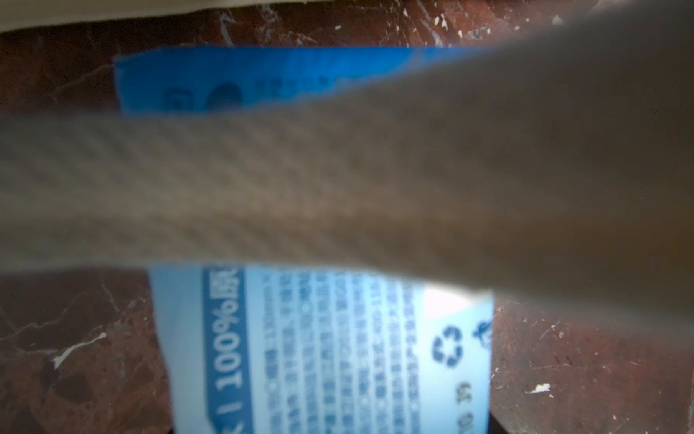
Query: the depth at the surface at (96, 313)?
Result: 12.1 cm
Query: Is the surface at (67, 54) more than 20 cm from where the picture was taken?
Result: No
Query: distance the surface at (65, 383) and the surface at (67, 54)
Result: 14.2 cm
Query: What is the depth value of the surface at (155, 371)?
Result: 12.5 cm
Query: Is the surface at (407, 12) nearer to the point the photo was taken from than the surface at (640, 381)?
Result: Yes
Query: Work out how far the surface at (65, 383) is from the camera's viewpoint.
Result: 12.1 cm
